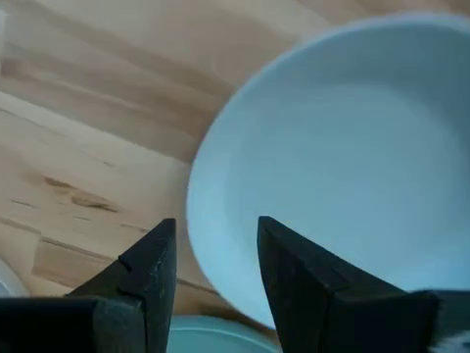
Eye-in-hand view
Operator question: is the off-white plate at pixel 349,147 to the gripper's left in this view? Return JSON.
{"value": false}
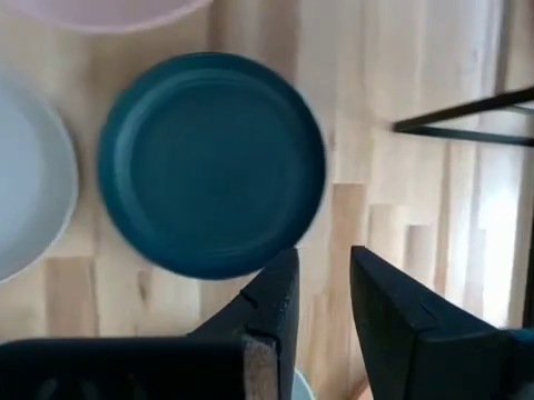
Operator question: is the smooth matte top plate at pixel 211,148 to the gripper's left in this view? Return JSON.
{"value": true}
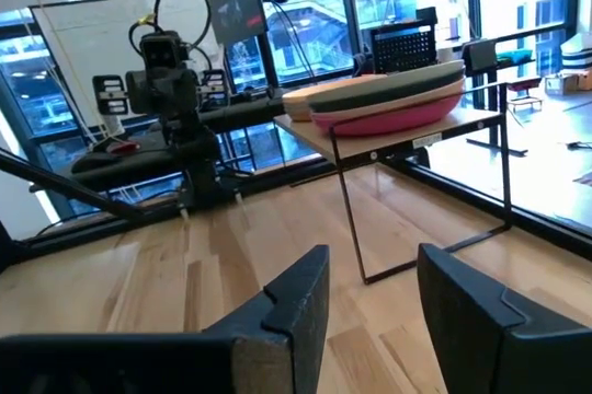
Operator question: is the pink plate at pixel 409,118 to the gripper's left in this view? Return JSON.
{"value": false}
